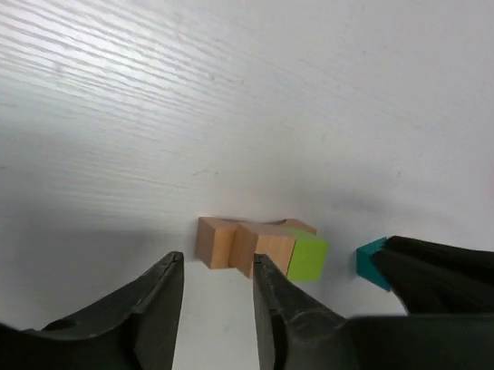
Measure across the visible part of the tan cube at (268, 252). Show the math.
True span ≈ 3.2 cm
Edge pixels: (233, 245), (290, 257)
Apparent span = √((290 − 233)² + (257 − 245)²) = 58 px
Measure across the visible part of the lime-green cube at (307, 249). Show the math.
True span ≈ 2.8 cm
Edge pixels: (307, 231), (307, 280)
Apparent span = 280 − 231 = 49 px
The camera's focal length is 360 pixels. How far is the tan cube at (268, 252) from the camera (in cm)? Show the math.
Depth = focal length × true span / apparent span = 360 × 3.2 / 58 = 19.9 cm
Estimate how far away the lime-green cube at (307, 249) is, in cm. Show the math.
Depth = focal length × true span / apparent span = 360 × 2.8 / 49 = 20.6 cm
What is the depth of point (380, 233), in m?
0.296
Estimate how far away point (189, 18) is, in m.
0.180
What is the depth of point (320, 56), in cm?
22.1
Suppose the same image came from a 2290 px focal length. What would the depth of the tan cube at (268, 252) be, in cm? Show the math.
Depth = focal length × true span / apparent span = 2290 × 3.2 / 58 = 126.3 cm
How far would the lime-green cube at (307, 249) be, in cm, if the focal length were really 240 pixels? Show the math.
Depth = focal length × true span / apparent span = 240 × 2.8 / 49 = 13.7 cm
